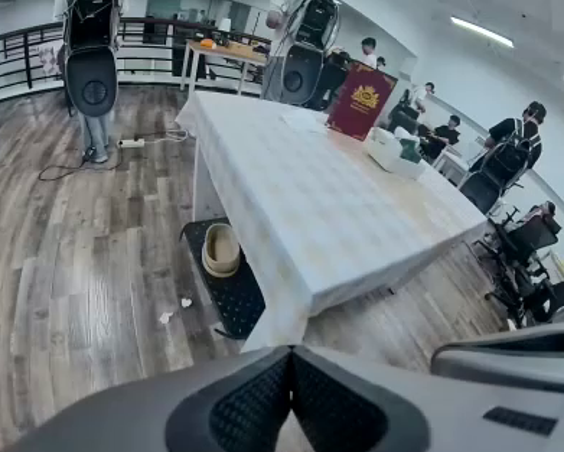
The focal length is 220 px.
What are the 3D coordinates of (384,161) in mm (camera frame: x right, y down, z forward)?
(312, -204, 619)

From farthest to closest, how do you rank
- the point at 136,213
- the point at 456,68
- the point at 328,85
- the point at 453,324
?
the point at 456,68 > the point at 328,85 > the point at 453,324 > the point at 136,213

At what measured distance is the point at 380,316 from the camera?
1063 mm

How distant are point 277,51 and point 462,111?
386.9cm

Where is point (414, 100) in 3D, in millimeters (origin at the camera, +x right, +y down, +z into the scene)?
(2352, -2316, 3278)

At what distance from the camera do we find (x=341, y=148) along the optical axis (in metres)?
0.61

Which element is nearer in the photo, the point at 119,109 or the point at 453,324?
the point at 453,324

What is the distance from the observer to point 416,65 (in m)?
3.62

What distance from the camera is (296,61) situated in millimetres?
1237

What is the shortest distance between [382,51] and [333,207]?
5.33 metres

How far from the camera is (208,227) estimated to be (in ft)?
3.05

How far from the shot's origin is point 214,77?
3.52 m

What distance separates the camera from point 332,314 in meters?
0.99

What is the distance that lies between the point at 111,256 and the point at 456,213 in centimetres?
138.2

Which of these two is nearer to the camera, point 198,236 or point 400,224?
point 400,224

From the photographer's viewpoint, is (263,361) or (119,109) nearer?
(263,361)

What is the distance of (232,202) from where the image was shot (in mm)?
398

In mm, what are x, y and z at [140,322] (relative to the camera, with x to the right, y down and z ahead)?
(-536, 354, 695)

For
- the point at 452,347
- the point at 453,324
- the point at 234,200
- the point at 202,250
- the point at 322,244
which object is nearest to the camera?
the point at 452,347

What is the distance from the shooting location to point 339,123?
719 millimetres

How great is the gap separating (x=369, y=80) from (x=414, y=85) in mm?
4684

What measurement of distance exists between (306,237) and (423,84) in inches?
206.89

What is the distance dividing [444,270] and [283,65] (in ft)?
6.66
